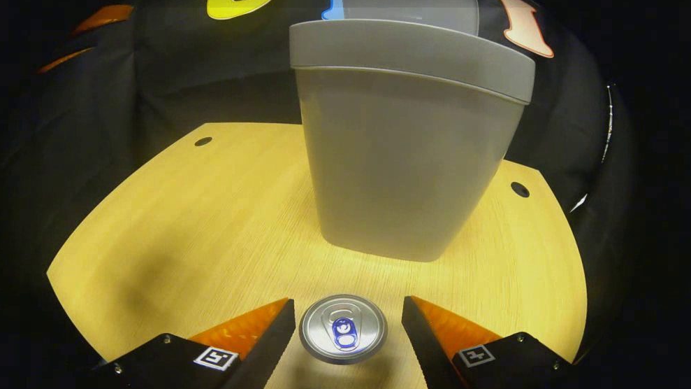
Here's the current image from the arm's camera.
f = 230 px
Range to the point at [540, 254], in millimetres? Maybe 253 millimetres.
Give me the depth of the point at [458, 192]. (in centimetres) It's 17.1 centimetres away.
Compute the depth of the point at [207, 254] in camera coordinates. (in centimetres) I'd say 25.5 centimetres.
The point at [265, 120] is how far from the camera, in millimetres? 637 millimetres or so.
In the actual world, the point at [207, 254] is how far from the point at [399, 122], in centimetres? ~29.2 centimetres
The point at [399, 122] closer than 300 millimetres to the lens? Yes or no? yes
